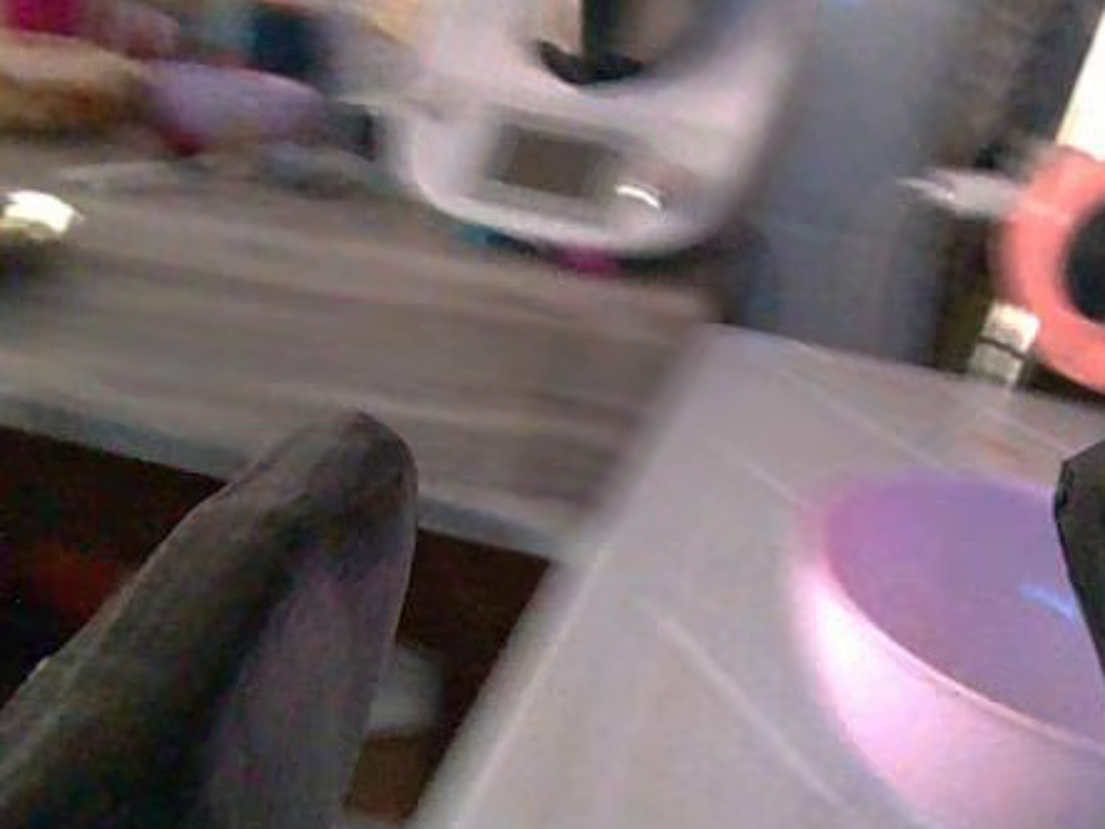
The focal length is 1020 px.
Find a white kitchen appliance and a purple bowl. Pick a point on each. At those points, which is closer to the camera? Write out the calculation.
White kitchen appliance: pixel (566, 125), depth ≈ 73.8 cm
Purple bowl: pixel (200, 105), depth ≈ 84.1 cm
Compare the depths: 73.8 < 84.1
Closer to the camera: white kitchen appliance
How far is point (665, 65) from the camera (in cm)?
75.3
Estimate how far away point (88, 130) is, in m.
0.856
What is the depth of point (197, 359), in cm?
47.1
